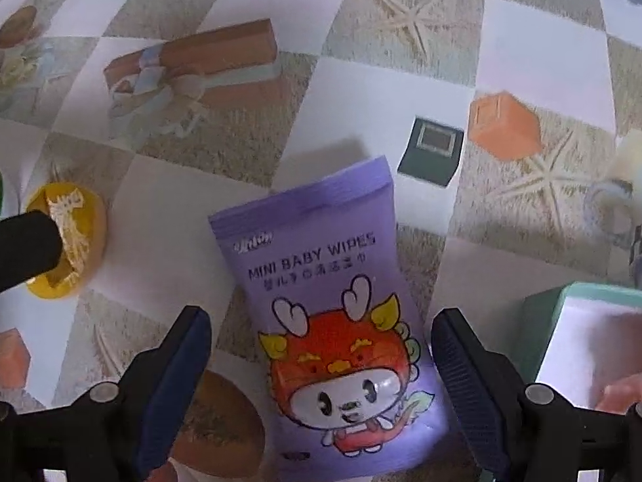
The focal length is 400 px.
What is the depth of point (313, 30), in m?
0.170
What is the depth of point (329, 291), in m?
0.117
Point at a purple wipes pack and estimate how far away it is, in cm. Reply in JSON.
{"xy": [355, 384], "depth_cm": 10.9}
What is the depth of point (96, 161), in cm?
16.6
